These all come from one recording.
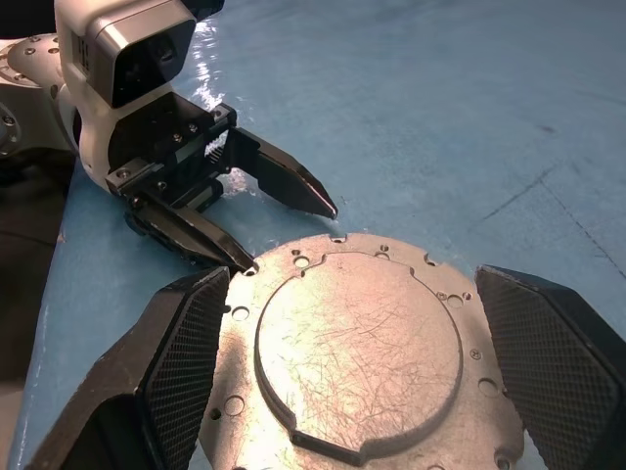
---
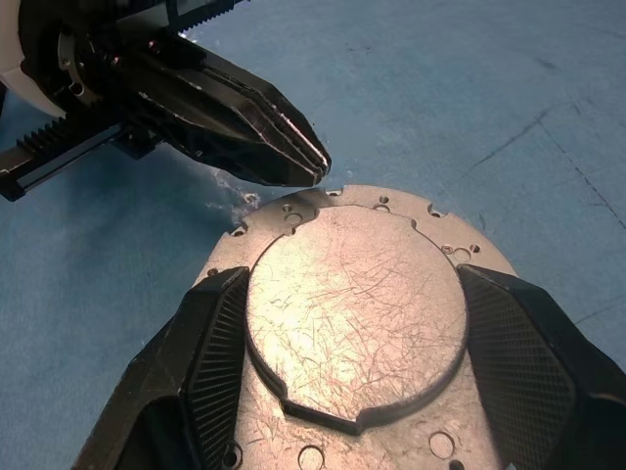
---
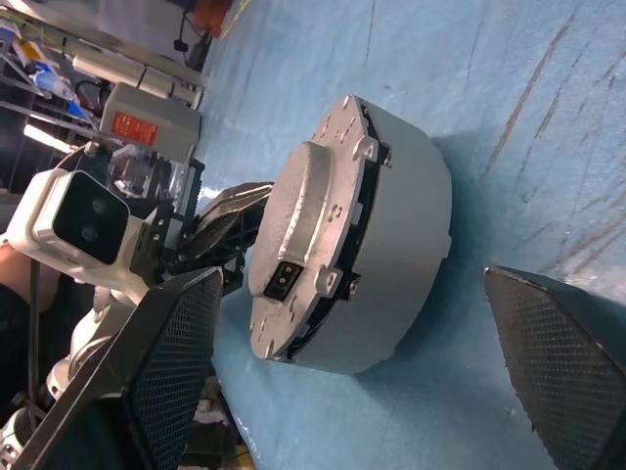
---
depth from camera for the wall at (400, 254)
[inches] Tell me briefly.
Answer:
About 3.9 inches from the camera.
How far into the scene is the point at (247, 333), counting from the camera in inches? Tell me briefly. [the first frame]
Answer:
4.2 inches from the camera.
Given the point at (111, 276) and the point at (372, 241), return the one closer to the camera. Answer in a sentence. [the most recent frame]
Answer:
The point at (372, 241) sits closer.
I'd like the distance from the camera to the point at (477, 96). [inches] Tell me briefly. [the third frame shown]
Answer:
Close to 5.1 inches.
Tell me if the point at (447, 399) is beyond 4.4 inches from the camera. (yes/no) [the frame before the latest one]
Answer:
no
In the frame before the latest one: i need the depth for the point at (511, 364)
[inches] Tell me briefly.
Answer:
3.0 inches or so.
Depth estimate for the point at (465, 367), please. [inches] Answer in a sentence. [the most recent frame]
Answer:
It's roughly 4.3 inches from the lens.
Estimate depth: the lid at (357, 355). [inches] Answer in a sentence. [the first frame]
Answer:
Its depth is about 3.6 inches.
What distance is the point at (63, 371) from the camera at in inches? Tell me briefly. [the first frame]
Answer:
Maybe 6.5 inches.
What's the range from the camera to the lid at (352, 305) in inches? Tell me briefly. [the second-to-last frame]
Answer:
Roughly 3.7 inches.
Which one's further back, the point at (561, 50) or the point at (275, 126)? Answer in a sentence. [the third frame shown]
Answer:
The point at (275, 126), it's more distant.
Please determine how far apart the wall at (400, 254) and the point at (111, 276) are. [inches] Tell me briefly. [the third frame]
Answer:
Just about 6.6 inches.
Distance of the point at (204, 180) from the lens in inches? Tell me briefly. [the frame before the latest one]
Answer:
About 7.1 inches.
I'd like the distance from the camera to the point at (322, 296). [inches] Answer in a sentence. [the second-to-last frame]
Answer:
It's about 3.8 inches away.
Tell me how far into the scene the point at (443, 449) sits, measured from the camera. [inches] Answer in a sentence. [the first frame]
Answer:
That's 3.2 inches.
